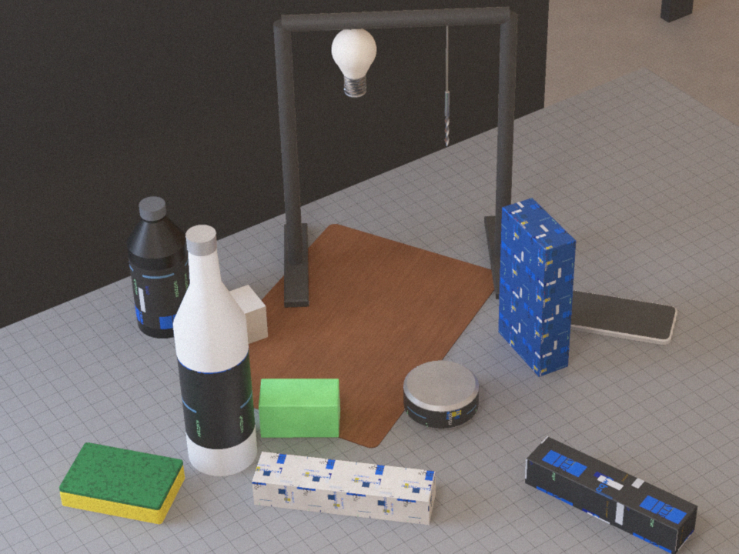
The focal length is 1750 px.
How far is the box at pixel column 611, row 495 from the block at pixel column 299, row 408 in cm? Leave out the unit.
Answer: 35
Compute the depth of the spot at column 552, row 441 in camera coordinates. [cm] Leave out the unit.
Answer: 188
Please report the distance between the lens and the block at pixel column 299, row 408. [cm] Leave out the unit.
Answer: 192
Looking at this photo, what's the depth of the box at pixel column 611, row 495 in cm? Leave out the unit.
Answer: 182
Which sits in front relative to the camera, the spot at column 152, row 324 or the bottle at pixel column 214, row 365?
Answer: bottle at pixel column 214, row 365
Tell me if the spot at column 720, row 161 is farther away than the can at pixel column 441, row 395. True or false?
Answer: true
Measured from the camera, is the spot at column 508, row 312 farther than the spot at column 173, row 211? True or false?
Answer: false
